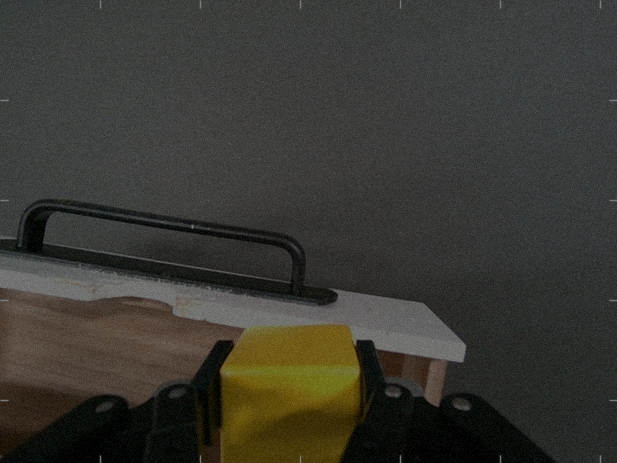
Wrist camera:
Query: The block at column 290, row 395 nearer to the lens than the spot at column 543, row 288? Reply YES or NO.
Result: YES.
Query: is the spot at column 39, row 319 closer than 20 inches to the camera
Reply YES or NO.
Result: YES.
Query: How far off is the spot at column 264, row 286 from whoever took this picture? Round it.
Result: Around 8 inches.
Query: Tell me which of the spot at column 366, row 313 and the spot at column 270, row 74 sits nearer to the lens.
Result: The nearer one is the spot at column 366, row 313.
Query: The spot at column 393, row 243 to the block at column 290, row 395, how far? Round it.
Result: 10 inches
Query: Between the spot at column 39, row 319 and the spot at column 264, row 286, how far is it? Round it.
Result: My estimate is 6 inches.
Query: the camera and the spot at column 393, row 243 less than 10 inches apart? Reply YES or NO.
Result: NO.
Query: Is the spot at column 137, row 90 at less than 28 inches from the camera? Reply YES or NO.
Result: YES.
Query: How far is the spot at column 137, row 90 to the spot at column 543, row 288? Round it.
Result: They're about 17 inches apart.
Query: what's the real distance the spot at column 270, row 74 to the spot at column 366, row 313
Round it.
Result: About 10 inches, straight-line.
